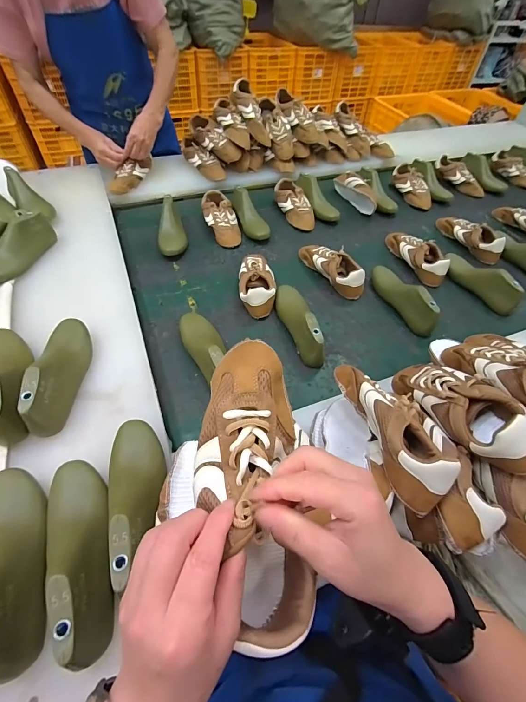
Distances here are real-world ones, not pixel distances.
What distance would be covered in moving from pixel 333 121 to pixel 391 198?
0.366 metres

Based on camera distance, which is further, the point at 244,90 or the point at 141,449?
the point at 244,90

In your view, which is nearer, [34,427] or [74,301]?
[34,427]

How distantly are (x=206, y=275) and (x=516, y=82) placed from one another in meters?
2.460

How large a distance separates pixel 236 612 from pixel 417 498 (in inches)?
9.67

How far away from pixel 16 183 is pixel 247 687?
3.825ft

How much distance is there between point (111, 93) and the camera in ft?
3.295

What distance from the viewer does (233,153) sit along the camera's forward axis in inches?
42.02

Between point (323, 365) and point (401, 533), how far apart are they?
0.348 metres

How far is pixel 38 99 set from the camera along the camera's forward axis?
3.209 feet

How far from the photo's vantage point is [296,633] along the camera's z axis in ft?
0.694

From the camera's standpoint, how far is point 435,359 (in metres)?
0.553

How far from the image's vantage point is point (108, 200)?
99.8 cm

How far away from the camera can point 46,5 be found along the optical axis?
0.836 m

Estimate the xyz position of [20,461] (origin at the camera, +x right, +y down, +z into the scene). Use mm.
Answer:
(-371, 169, 500)

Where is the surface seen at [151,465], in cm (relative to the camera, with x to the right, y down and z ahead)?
(-16.2, 16.6, 47.4)

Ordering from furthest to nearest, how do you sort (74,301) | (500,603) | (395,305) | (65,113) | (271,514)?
(65,113), (395,305), (74,301), (500,603), (271,514)

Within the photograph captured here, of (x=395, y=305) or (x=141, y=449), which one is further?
(x=395, y=305)

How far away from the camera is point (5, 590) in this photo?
356 mm

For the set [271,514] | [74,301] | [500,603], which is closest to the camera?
[271,514]

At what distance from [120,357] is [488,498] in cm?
62.2

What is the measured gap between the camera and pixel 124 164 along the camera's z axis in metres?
1.017

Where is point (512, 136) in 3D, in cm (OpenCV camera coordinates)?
(110.7, -95.1, 144.3)
